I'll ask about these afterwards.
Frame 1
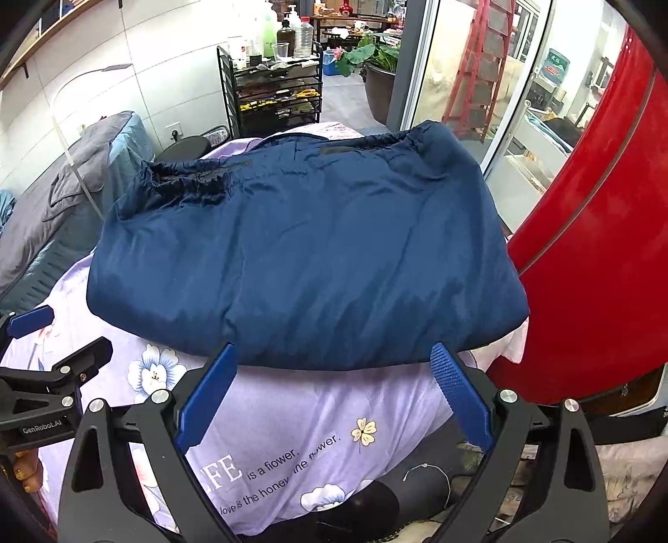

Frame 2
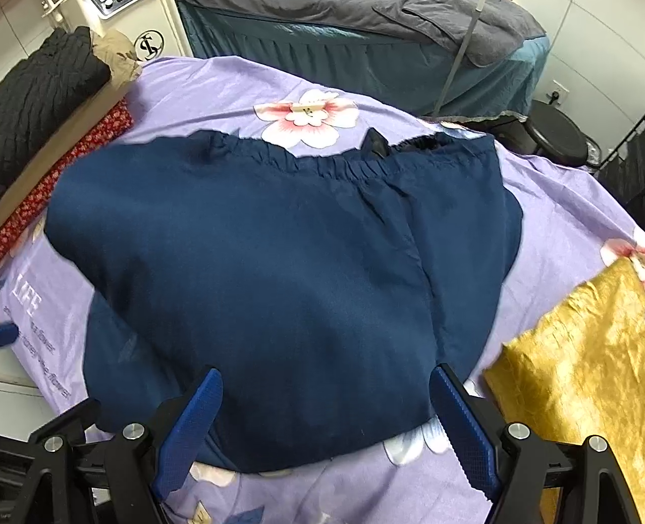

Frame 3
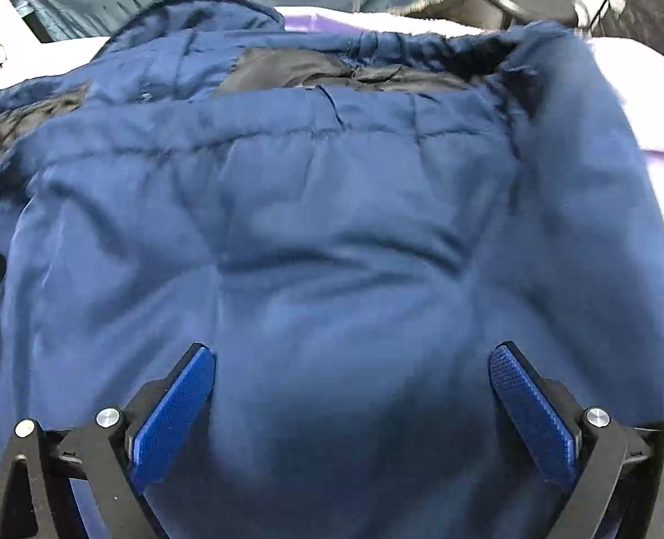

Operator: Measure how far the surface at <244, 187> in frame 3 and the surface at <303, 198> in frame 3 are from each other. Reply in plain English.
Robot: Straight line: 2.3 cm.
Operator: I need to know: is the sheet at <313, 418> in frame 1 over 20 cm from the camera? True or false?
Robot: True
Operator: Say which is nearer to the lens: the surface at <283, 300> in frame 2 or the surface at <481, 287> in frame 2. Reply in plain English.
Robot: The closer one is the surface at <283, 300> in frame 2.
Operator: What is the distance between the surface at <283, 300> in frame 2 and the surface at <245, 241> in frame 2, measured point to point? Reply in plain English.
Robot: I get 3.5 cm.
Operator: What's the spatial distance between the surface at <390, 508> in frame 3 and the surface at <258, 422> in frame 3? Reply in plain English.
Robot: That's roughly 5.2 cm.
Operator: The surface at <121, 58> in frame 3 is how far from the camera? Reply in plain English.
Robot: Its depth is about 15.8 cm.
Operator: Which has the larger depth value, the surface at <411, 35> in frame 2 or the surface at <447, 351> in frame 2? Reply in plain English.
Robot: The surface at <411, 35> in frame 2 is further.
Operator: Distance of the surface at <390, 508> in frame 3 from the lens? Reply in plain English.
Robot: Close to 9.0 cm.
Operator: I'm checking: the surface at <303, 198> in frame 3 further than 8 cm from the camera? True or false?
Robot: True
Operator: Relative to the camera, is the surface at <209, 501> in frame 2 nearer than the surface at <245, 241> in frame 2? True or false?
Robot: False
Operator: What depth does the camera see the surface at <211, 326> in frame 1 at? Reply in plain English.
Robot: That's 23.0 cm.
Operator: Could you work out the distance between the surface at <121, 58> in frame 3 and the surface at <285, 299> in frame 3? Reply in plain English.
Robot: It comes to 19.3 cm.
